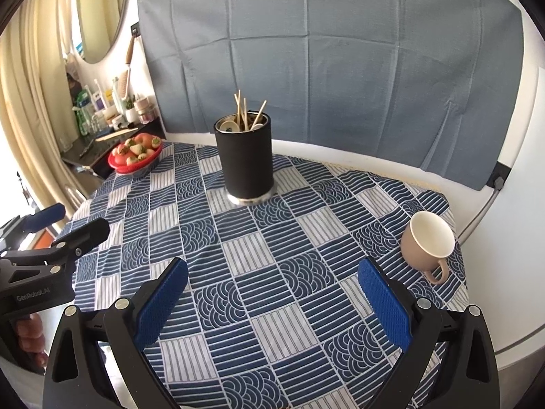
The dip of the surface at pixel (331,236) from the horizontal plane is 0°.
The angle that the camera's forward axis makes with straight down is 44°.
